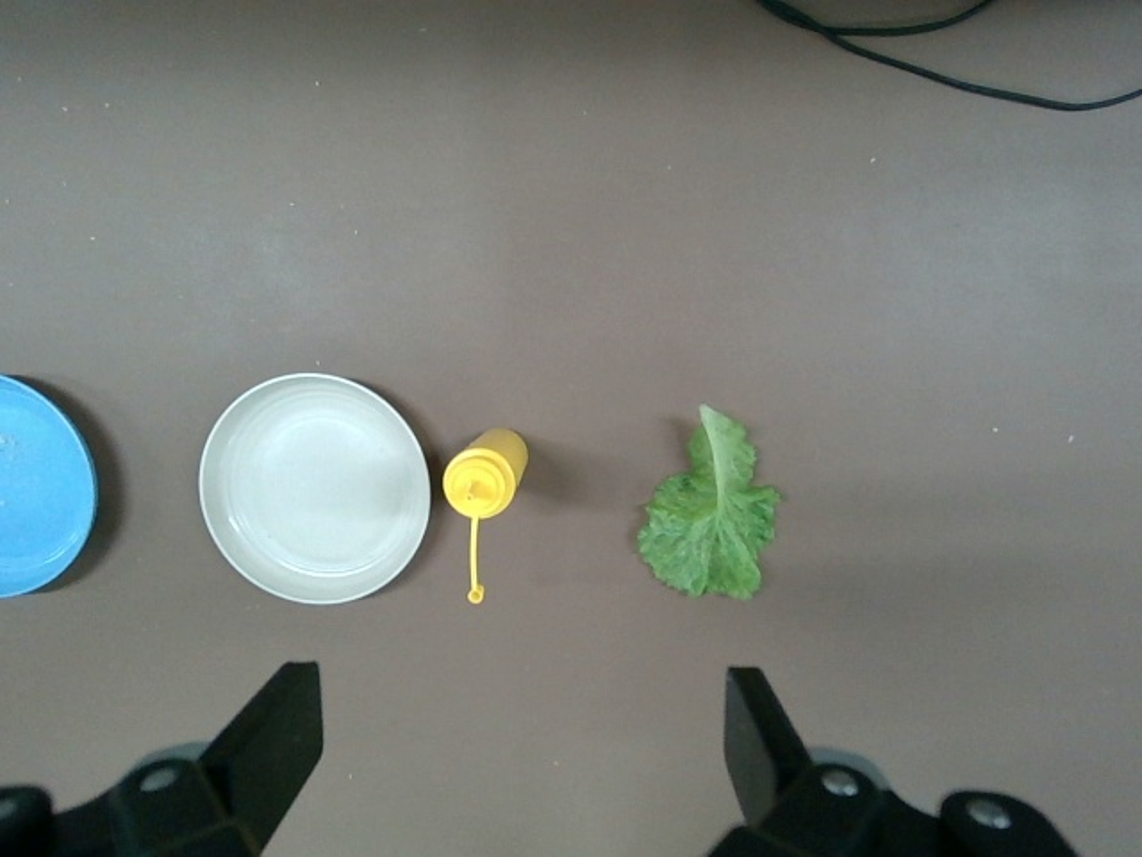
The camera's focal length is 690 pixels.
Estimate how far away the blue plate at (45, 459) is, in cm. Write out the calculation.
True size ≈ 16.0 cm
Edge pixels: (48, 400), (48, 582)
Apparent size = 582 - 400 = 182 px
Depth = focal length × true size / apparent size = 690 × 16.0 / 182 = 60.7 cm
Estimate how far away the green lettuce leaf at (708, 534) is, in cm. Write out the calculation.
True size ≈ 13.7 cm
Edge pixels: (681, 589), (752, 447)
Apparent size = √((752 - 681)² + (589 - 447)²) = 159 px
Depth = focal length × true size / apparent size = 690 × 13.7 / 159 = 59.5 cm
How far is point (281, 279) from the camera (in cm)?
58.3
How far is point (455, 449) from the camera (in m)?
0.598
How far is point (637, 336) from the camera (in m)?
0.582
